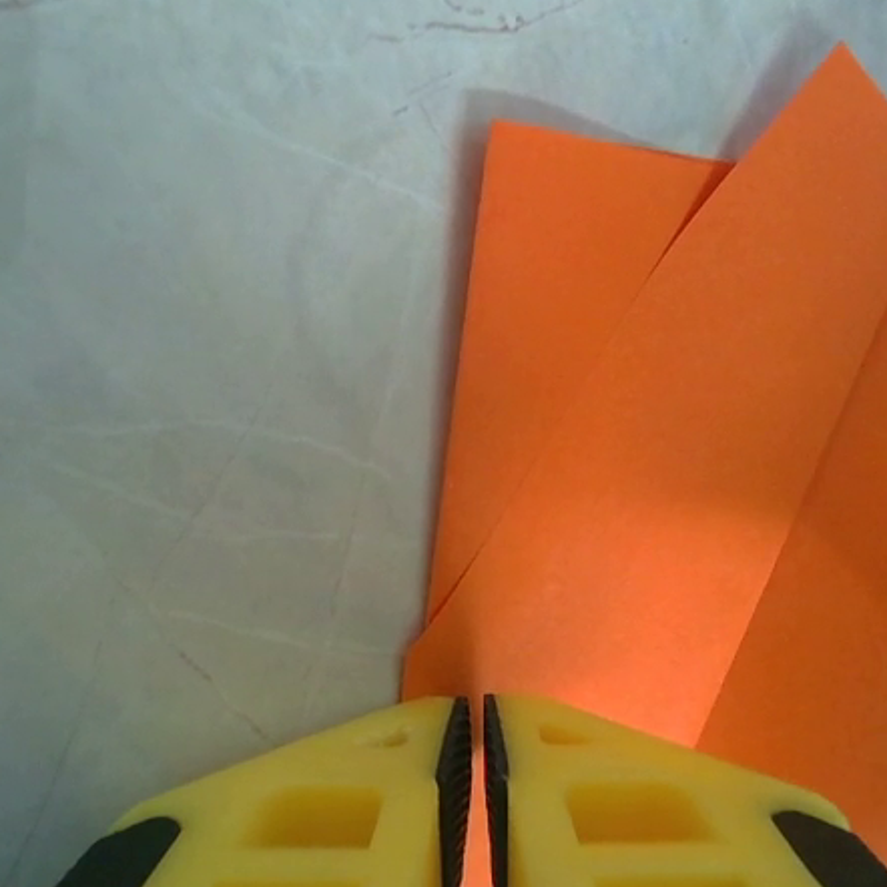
The left-right offset of the paper at (757, 472) with respect to the end effector is 42 mm to the right.
Projected onto the approach axis, the distance from the fingertips to the paper at (757, 472) comes to 32 mm.
To point straight at the paper at (757, 472), the robot's hand shifts in its camera picture up.
